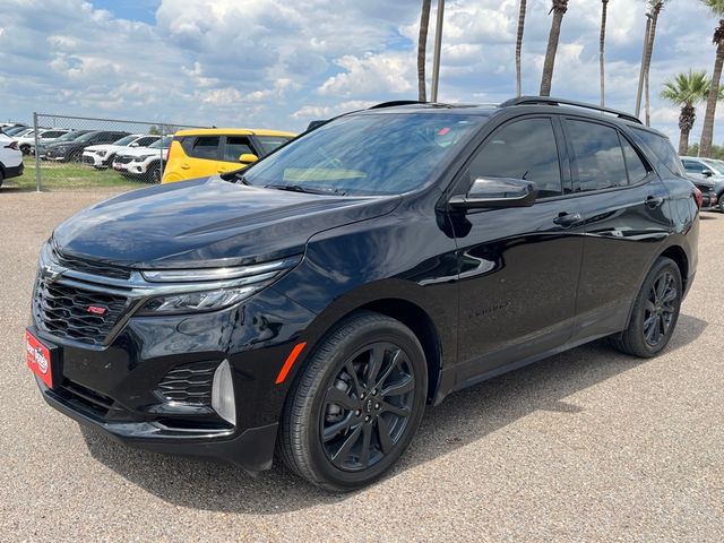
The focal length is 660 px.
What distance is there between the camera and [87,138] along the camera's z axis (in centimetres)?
2838

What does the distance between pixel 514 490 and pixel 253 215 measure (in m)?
1.75

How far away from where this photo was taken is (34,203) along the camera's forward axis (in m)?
14.3

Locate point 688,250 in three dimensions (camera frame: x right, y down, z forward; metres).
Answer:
(2.60, -0.17, 5.23)

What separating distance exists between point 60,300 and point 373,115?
7.46ft

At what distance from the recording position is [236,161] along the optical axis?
10.8 meters

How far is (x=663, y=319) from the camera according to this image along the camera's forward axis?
5152mm

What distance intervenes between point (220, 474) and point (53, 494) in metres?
0.72

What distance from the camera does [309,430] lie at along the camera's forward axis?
108 inches

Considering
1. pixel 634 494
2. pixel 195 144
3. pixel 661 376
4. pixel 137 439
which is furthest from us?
pixel 195 144

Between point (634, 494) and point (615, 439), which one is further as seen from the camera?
point (615, 439)

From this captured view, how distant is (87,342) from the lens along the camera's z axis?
265 cm

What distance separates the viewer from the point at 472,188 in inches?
129

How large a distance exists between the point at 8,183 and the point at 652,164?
17.8m

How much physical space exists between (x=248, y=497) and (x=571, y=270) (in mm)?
2292

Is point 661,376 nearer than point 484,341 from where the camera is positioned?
No

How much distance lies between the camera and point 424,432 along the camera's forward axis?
12.0 ft

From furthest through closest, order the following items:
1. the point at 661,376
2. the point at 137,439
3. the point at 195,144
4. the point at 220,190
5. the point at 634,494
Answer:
the point at 195,144
the point at 661,376
the point at 220,190
the point at 634,494
the point at 137,439

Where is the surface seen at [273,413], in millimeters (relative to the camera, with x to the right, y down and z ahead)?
(-360, 575, 2662)

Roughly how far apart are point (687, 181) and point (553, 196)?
2096 mm

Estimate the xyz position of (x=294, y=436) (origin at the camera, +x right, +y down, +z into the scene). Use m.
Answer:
(-0.28, 0.69, 2.74)

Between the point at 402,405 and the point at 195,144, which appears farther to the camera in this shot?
the point at 195,144

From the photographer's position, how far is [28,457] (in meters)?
3.20
